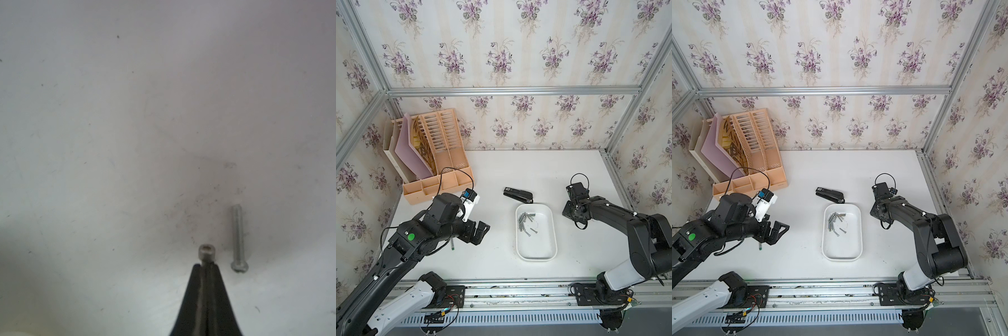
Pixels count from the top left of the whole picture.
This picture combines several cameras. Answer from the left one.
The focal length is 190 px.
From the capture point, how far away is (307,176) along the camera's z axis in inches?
3.45

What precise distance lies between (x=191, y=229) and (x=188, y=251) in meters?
0.012

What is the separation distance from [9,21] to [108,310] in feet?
0.561

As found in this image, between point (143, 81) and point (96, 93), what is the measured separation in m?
0.028

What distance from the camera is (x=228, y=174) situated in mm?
99

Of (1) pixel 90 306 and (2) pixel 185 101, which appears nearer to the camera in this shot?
(2) pixel 185 101

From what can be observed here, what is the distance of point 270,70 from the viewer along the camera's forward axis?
89mm

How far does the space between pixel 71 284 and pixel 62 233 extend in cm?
3.1

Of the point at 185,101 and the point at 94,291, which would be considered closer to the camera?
the point at 185,101

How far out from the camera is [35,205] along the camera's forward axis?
13.2cm

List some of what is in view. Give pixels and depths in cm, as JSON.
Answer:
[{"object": "held screw", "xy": [206, 251], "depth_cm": 10.3}]

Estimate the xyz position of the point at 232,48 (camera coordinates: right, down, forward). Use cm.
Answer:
(3.4, -5.8, 9.4)

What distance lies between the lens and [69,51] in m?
0.119

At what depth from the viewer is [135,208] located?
115 mm

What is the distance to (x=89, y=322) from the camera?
0.129m

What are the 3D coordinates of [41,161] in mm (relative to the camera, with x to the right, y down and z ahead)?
(-75, -3, 129)

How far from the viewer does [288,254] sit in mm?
93

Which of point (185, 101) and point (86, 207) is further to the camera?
point (86, 207)
